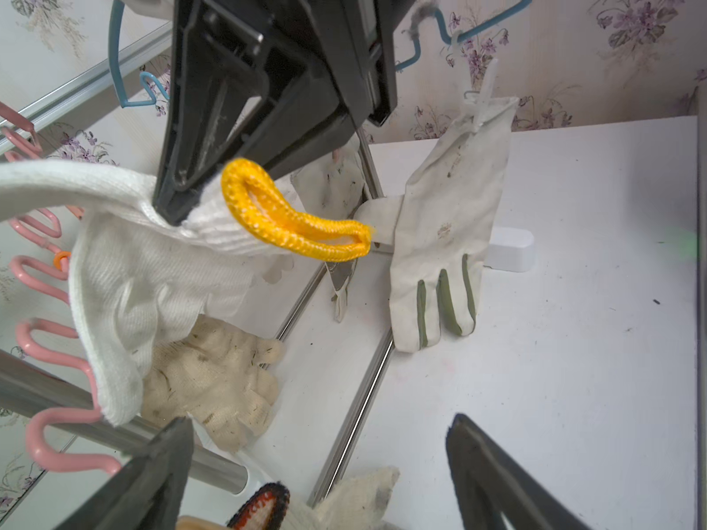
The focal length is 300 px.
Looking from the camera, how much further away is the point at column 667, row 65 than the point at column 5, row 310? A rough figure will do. 101 millimetres.
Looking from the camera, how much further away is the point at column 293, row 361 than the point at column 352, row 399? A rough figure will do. 62 millimetres.
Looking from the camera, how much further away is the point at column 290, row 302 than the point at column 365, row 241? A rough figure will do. 397 millimetres.
